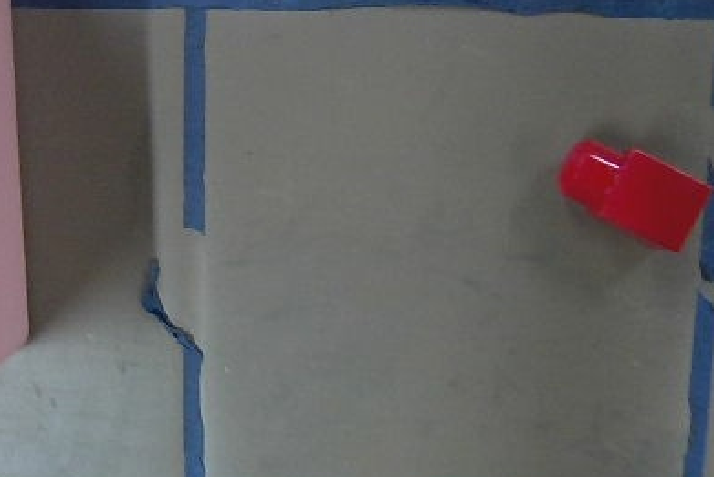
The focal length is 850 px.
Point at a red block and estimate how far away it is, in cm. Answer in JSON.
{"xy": [654, 201], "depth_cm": 34.9}
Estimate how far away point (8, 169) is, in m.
0.377
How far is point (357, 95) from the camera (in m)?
0.379
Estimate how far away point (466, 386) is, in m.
0.397
